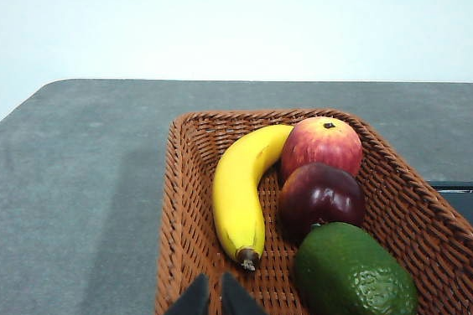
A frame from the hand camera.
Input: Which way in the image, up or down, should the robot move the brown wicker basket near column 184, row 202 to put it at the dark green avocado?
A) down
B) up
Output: A)
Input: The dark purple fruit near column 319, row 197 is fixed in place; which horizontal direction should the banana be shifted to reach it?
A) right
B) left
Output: A)
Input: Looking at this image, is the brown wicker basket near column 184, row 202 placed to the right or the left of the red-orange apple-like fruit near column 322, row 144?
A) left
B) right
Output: A)
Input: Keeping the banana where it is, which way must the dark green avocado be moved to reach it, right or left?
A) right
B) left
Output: B)
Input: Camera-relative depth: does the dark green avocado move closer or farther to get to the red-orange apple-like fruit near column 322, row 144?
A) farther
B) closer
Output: A)
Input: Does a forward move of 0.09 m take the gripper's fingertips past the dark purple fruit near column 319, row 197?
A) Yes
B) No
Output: B)
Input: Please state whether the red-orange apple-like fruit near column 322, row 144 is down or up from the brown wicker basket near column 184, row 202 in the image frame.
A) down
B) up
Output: B)
